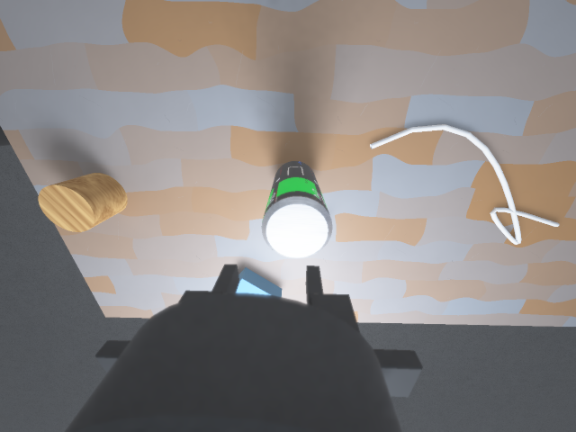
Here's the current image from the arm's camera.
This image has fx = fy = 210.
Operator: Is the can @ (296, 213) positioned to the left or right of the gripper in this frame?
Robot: right
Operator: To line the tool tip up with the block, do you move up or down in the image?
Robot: down
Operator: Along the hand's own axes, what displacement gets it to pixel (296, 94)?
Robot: 0.012 m right / 0.101 m up / 0.173 m forward
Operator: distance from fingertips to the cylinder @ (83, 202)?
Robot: 0.252 m
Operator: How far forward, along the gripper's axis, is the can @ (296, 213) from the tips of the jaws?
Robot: 0.038 m
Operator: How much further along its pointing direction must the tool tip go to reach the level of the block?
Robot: 0.147 m
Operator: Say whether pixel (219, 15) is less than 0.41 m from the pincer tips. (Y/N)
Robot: Y
